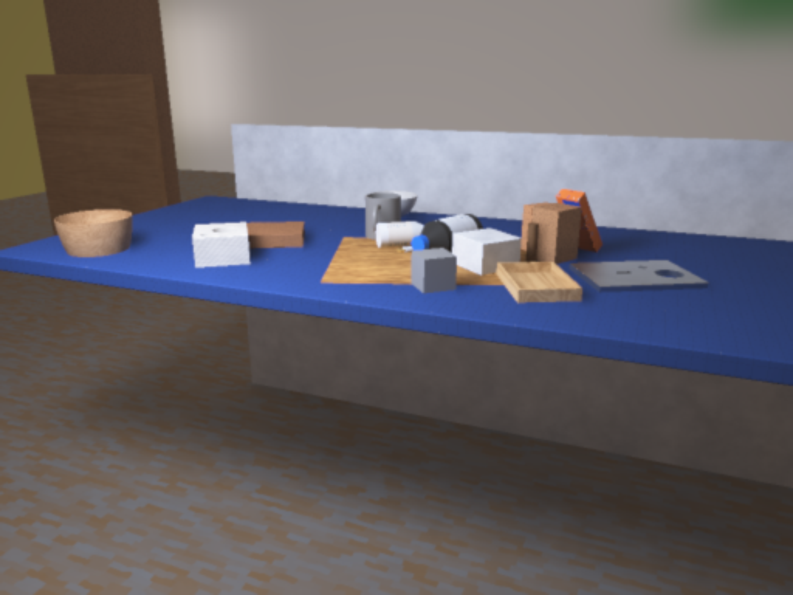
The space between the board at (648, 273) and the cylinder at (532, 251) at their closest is 6.1 centimetres.
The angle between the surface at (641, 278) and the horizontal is 1°.
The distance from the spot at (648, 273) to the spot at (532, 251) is 19.2 centimetres.
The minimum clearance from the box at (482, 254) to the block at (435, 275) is 6.9 centimetres.
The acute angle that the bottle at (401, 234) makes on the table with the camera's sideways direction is 14°.
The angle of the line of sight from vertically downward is 71°.
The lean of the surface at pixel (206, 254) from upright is 0°.
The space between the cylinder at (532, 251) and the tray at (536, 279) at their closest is 6.0 centimetres.
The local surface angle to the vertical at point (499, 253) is 0°.
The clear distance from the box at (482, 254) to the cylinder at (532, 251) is 3.6 centimetres.
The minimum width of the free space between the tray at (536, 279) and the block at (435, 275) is 7.9 centimetres.
